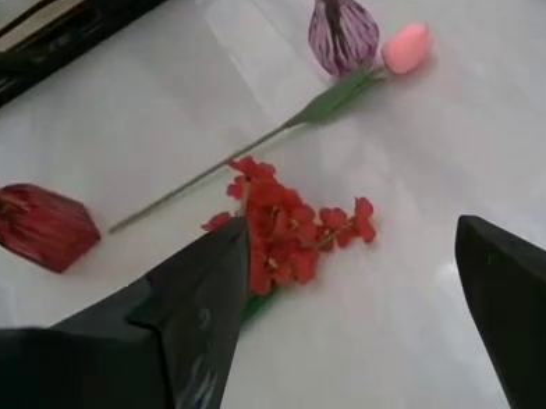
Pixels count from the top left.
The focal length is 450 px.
Input: What's the range from the camera to the red vase at x=38, y=221?
Output: 0.373m
Input: Which direction, left or right, aligns the end effector with the red vase at x=38, y=221?
Output: Left
Input: How far away is the purple vase at x=344, y=34 from the hand's fingertips?
Output: 0.301m
